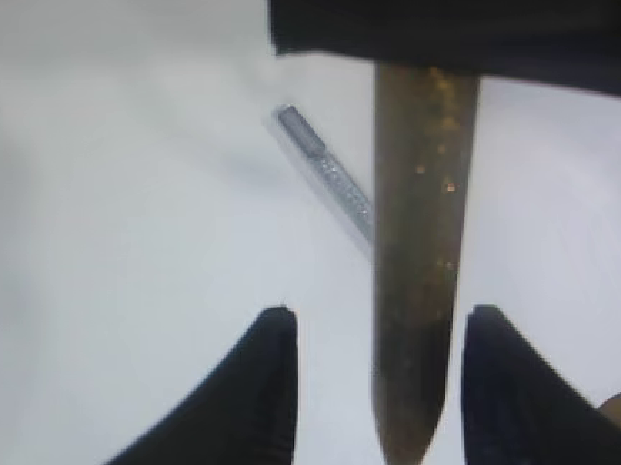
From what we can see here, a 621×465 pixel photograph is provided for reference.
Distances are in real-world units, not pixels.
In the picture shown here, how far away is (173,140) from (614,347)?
31.0cm

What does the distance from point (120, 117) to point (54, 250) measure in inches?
3.15

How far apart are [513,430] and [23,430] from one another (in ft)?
1.143

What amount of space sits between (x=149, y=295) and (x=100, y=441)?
3.02 inches

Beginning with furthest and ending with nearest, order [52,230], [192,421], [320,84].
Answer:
1. [320,84]
2. [52,230]
3. [192,421]

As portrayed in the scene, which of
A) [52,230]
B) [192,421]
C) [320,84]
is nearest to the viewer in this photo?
[192,421]

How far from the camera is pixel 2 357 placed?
0.383 metres

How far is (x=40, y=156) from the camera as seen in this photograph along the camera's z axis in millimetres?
394

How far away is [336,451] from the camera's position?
414 millimetres

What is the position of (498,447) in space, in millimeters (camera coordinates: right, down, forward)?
(25, 28, 95)

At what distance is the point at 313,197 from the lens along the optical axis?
1.387ft

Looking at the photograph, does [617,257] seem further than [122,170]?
Yes

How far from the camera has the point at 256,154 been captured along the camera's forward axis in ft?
1.371

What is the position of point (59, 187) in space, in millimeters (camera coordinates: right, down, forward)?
(-135, -25, 394)

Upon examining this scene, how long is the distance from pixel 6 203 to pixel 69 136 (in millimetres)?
47

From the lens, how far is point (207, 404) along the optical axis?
0.090m

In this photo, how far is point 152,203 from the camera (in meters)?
0.404

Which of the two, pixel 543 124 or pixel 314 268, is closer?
pixel 314 268

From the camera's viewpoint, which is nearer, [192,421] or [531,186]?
[192,421]

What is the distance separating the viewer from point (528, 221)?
1.481 feet

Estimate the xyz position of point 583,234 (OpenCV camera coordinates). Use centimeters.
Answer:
(18.2, 0.2, 45.9)

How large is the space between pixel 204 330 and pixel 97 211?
88 mm

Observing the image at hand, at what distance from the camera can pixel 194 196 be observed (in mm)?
409
